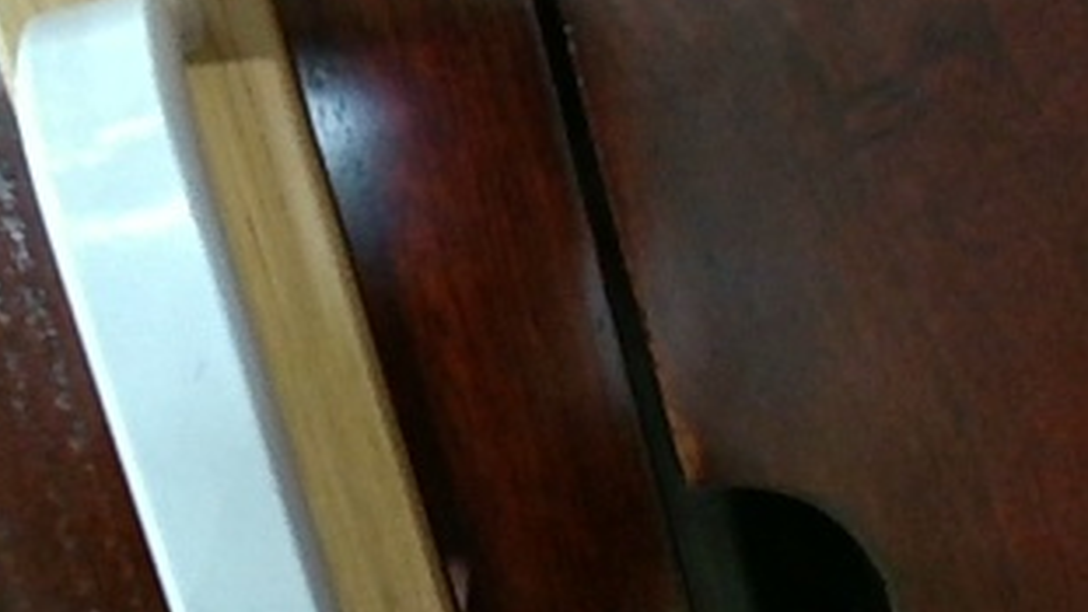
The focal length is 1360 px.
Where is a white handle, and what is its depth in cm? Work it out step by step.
Position in the image: (106, 110)
Edges: (164, 585), (316, 545)
Span in the image = sqrt((316 - 164)**2 + (585 - 545)**2) = 157 px
Physical span ~ 1.4 cm
Depth = focal length * physical span / span in the image = 1360 * 1.4 / 157 = 12.1 cm
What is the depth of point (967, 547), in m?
0.16
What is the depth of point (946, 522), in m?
0.16
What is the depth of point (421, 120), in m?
0.15
